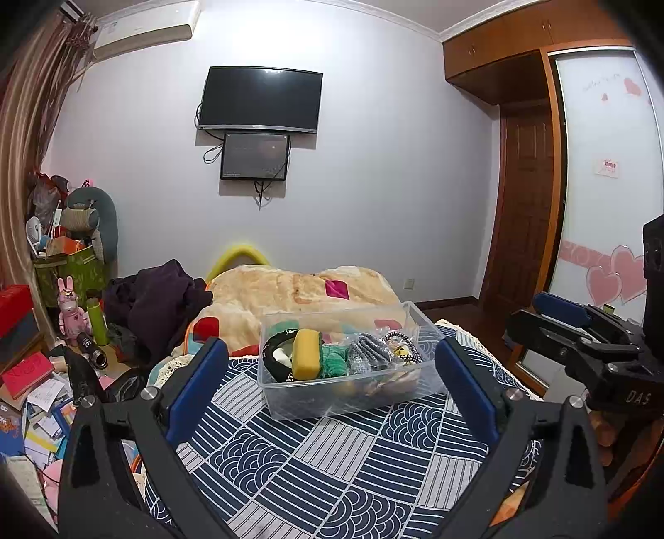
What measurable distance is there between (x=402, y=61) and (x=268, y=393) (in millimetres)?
2207

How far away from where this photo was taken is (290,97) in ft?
4.23

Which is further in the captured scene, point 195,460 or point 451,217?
point 451,217

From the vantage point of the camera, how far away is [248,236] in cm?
154.7

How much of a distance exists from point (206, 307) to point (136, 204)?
1140 mm

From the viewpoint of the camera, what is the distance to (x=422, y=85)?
1.55 m

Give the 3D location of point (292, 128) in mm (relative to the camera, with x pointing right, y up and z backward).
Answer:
(-242, 841, -1356)

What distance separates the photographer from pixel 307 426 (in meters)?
0.27

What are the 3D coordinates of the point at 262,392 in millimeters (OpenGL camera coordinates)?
(-101, -178, -325)

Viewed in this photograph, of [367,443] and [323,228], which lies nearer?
[367,443]

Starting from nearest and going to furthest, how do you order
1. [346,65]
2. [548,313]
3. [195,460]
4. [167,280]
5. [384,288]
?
1. [548,313]
2. [195,460]
3. [167,280]
4. [384,288]
5. [346,65]

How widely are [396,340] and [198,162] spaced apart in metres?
1.52

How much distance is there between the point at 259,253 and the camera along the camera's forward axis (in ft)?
5.21

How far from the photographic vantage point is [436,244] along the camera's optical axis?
6.585 feet

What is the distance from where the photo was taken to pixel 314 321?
413 millimetres

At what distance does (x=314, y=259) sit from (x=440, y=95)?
5.609 ft

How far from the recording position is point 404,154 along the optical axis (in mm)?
1688

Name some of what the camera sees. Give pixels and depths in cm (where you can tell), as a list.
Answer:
- grey scrubber (367,353): 32.1 cm
- blue-and-white patterned bed cover (315,468): 21.5 cm
- TV (259,99): 123.8 cm
- clear plastic bin (290,404)
- beige blanket (290,294): 82.7 cm
- wardrobe (601,165)
